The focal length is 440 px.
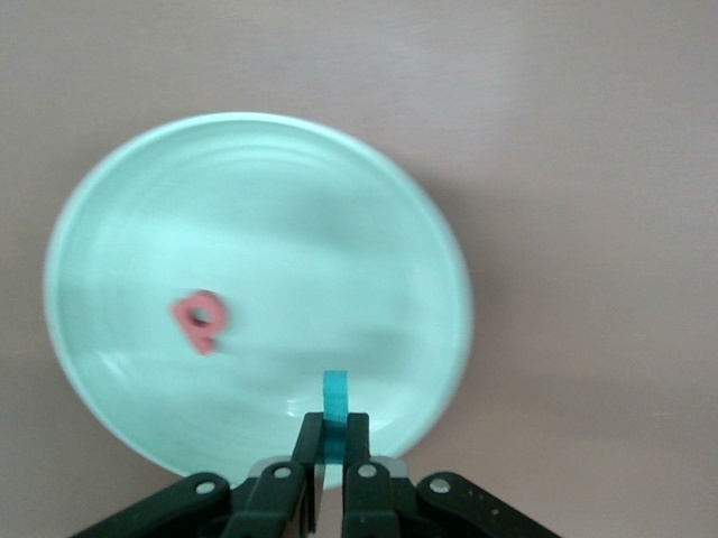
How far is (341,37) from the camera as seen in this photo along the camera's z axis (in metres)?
0.193

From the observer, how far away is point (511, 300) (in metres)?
0.234

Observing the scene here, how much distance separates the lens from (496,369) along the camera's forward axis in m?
0.247

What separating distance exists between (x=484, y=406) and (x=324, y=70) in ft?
0.657

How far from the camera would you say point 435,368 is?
0.225 m

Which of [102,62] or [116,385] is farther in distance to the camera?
[116,385]

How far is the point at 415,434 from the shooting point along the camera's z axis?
8.96 inches

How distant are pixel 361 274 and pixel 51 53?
17.3cm

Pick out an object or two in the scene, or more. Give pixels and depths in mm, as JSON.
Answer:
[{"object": "green plate", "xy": [259, 224], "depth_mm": 213}, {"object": "salmon-pink letter", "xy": [200, 323], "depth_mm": 225}]

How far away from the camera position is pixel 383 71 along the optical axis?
19.7cm

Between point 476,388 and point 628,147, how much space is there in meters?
0.148

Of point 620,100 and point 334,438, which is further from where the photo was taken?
point 620,100

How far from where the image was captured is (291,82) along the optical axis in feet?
0.651

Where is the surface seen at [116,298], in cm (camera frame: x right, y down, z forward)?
(-12.5, 1.3, 21.8)

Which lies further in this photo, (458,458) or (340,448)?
(458,458)

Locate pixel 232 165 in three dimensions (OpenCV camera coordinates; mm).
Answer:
(-60, -50, 201)

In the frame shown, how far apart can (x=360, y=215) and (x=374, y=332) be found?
2.47 inches

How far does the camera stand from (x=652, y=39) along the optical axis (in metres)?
0.195
